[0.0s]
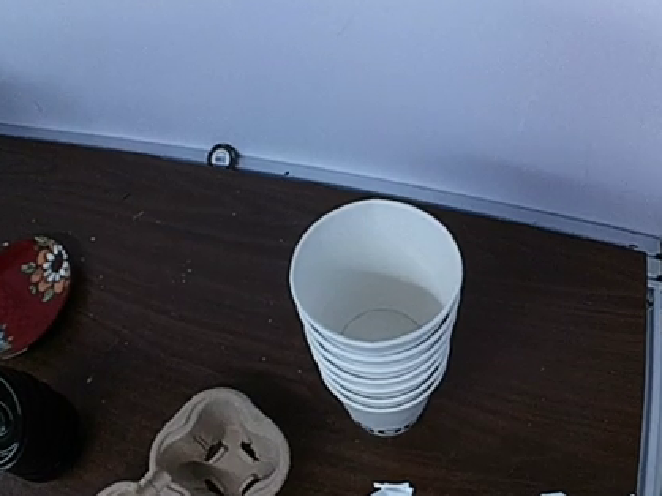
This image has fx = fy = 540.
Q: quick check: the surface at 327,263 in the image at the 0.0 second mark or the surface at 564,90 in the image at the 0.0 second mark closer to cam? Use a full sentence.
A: Measured from the camera, the closer of the surface at 327,263 in the image at the 0.0 second mark and the surface at 564,90 in the image at the 0.0 second mark is the surface at 327,263 in the image at the 0.0 second mark.
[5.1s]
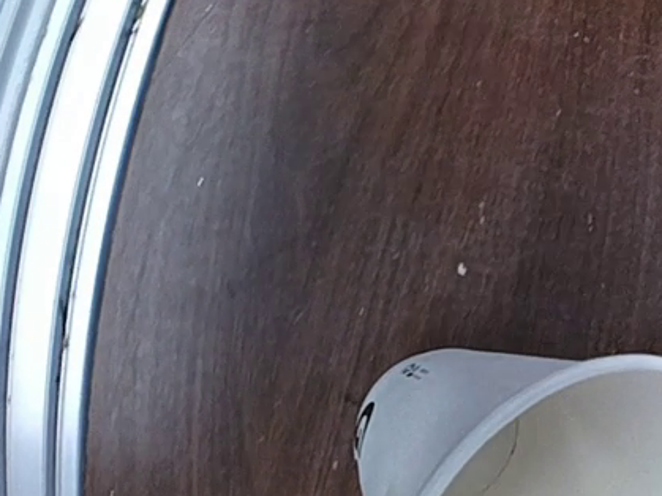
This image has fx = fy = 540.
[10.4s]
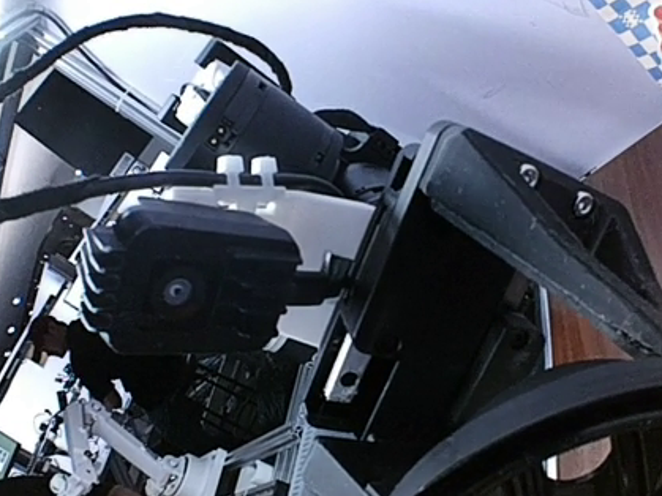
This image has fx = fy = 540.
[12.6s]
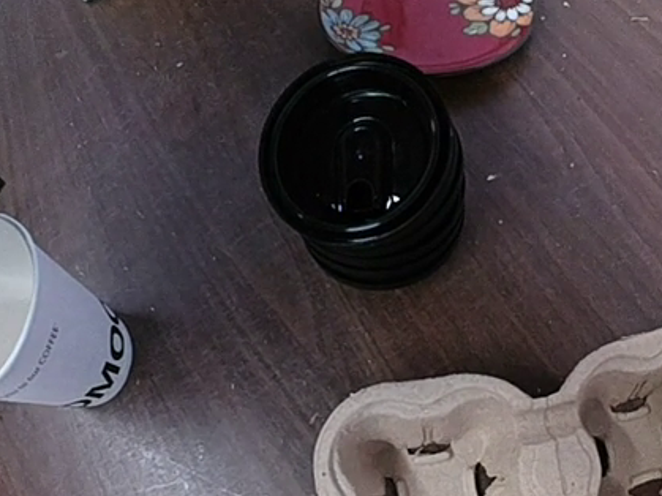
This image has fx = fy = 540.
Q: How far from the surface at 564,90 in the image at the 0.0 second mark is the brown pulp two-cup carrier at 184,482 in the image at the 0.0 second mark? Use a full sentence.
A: The actual distance between the brown pulp two-cup carrier at 184,482 in the image at the 0.0 second mark and the surface at 564,90 in the image at the 0.0 second mark is close to 466 millimeters.
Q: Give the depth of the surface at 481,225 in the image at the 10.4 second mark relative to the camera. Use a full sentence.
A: The depth of the surface at 481,225 in the image at the 10.4 second mark is 121 millimeters.
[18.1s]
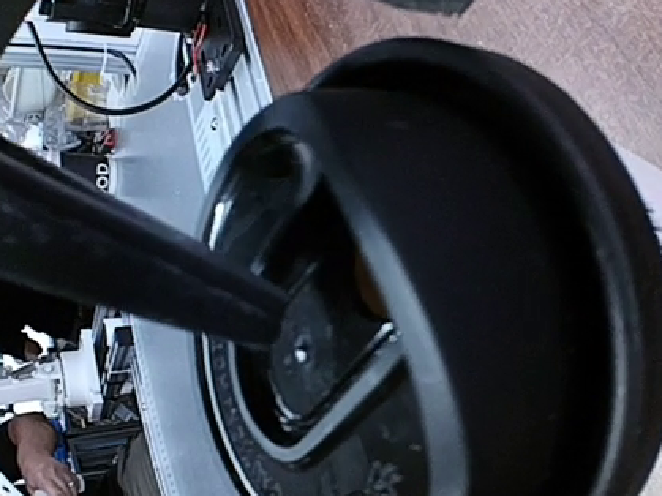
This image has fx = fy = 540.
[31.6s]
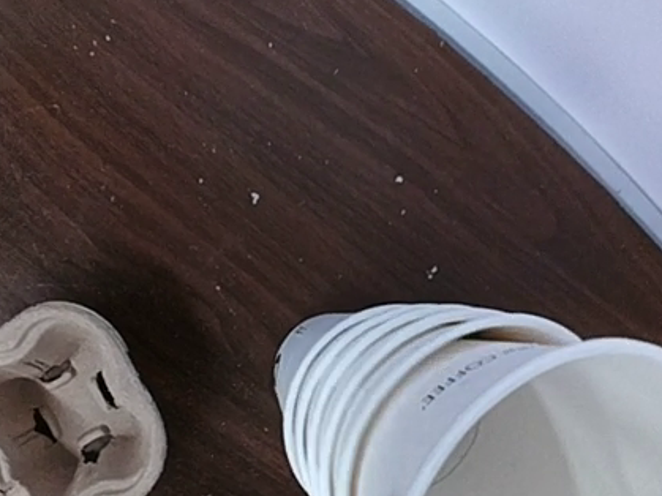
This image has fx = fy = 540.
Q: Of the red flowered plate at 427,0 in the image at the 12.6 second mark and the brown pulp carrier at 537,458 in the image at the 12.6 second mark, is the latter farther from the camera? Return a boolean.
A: False
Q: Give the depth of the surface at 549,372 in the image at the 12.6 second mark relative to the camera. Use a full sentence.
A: From where the picture was taken, the surface at 549,372 in the image at the 12.6 second mark is about 262 millimeters away.
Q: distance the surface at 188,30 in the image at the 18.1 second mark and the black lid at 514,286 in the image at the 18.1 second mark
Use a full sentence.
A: Between the surface at 188,30 in the image at the 18.1 second mark and the black lid at 514,286 in the image at the 18.1 second mark, the distance is 468 millimeters.
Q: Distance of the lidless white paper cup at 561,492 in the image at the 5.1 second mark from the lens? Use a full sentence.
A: The lidless white paper cup at 561,492 in the image at the 5.1 second mark has a depth from the camera of 144 millimeters.
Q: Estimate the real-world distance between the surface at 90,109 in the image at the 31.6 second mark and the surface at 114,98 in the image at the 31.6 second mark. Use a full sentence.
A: The distance of the surface at 90,109 in the image at the 31.6 second mark from the surface at 114,98 in the image at the 31.6 second mark is about 15 millimeters.
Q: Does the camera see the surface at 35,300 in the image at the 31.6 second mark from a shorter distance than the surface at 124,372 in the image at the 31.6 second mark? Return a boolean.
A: False
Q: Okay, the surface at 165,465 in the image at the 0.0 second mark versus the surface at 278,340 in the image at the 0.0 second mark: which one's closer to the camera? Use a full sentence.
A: Measured from the camera, the closer of the surface at 165,465 in the image at the 0.0 second mark and the surface at 278,340 in the image at the 0.0 second mark is the surface at 165,465 in the image at the 0.0 second mark.
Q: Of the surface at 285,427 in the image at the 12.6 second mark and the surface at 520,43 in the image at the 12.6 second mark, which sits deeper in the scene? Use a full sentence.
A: In terms of distance to the camera, between the surface at 285,427 in the image at the 12.6 second mark and the surface at 520,43 in the image at the 12.6 second mark the larger belongs to the surface at 520,43 in the image at the 12.6 second mark.
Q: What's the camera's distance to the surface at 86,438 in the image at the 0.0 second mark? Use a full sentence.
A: The picture puts the surface at 86,438 in the image at the 0.0 second mark at a depth of 450 millimeters.
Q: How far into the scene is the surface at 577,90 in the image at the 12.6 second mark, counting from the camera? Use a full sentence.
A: The distance between the lens and the surface at 577,90 in the image at the 12.6 second mark is 327 millimeters.
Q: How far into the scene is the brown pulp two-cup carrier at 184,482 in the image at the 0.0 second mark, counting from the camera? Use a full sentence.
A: The distance between the lens and the brown pulp two-cup carrier at 184,482 in the image at the 0.0 second mark is 393 millimeters.
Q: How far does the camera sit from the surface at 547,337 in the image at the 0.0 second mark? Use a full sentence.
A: The surface at 547,337 in the image at the 0.0 second mark has a depth from the camera of 462 millimeters.
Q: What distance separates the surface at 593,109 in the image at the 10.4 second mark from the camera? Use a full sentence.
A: The distance between the lens and the surface at 593,109 in the image at the 10.4 second mark is 607 millimeters.
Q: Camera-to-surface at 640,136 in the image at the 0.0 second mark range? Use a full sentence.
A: The camera's distance to the surface at 640,136 in the image at the 0.0 second mark comes out to 437 millimeters.
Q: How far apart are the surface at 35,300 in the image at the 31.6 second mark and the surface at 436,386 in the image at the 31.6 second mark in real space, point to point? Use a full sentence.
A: Taking depth into account, the surface at 35,300 in the image at the 31.6 second mark and the surface at 436,386 in the image at the 31.6 second mark are 254 millimeters apart.
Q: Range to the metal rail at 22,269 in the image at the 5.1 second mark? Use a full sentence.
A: Relative to the camera, the metal rail at 22,269 in the image at the 5.1 second mark sits at a depth of 221 millimeters.
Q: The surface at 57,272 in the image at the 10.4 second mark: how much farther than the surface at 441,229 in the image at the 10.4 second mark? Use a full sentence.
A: The extra depth of the surface at 57,272 in the image at the 10.4 second mark over the surface at 441,229 in the image at the 10.4 second mark is 3379 millimeters.
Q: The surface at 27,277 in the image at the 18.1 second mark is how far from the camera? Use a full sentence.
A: From the lens, the surface at 27,277 in the image at the 18.1 second mark is about 46 millimeters away.
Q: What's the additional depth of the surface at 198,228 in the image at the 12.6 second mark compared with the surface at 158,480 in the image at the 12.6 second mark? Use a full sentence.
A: From the viewpoint, the surface at 198,228 in the image at the 12.6 second mark is farther than the surface at 158,480 in the image at the 12.6 second mark by approximately 58 millimeters.
